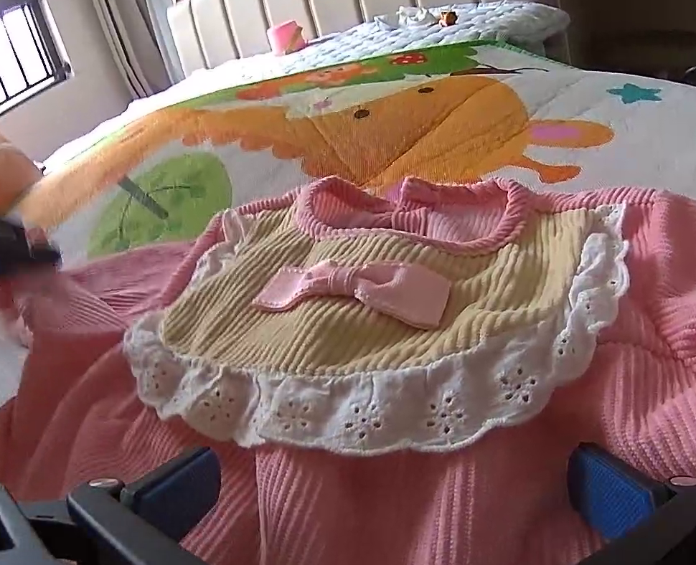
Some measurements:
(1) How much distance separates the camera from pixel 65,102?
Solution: ~2252 mm
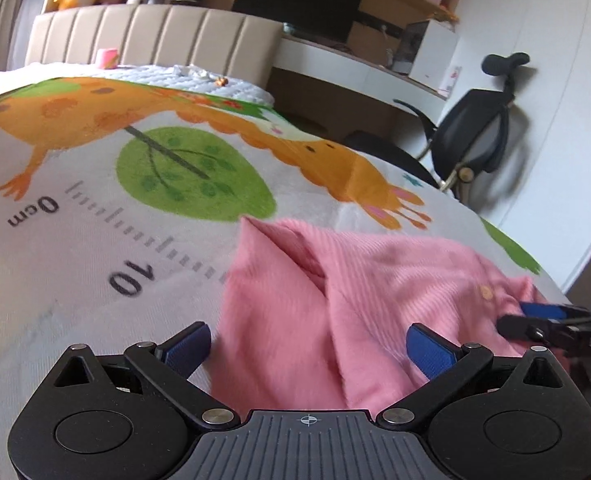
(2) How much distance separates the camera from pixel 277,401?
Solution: ~126 mm
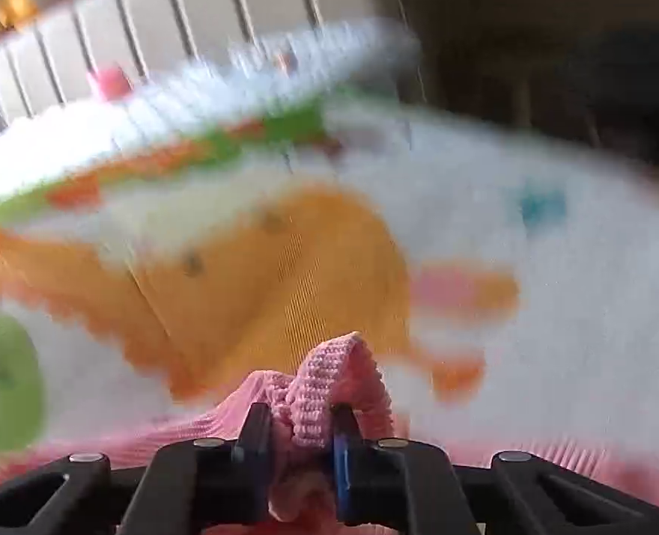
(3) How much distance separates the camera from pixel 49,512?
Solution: ~66 mm
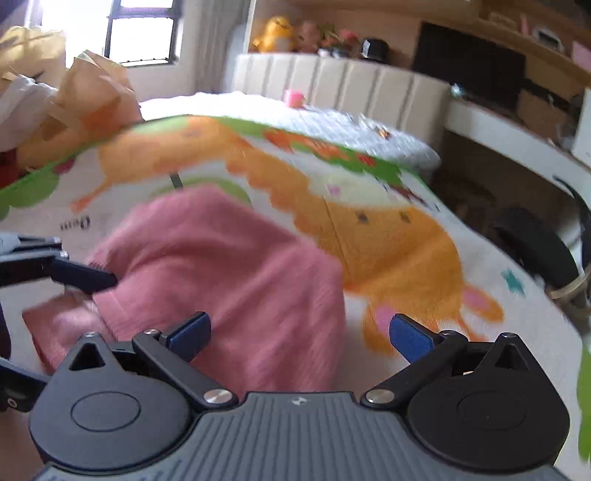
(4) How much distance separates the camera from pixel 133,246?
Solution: ~162 mm
